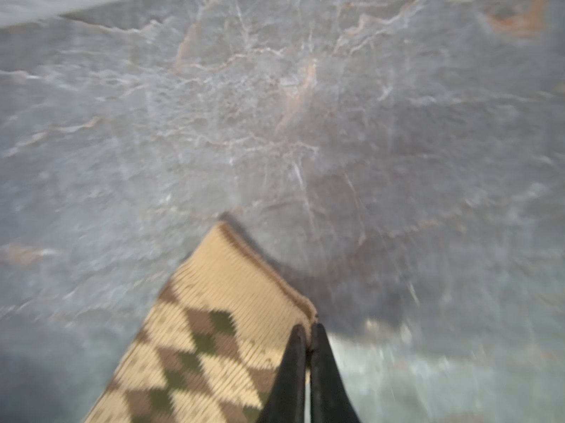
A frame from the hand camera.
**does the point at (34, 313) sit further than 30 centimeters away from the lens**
no

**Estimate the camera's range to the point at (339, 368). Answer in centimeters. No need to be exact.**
11 centimeters

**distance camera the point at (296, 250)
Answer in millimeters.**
102 millimeters

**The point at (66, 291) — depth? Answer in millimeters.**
138 millimeters

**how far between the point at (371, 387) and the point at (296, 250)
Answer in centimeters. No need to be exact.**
7 centimeters

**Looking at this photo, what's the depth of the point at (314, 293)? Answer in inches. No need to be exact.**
4 inches

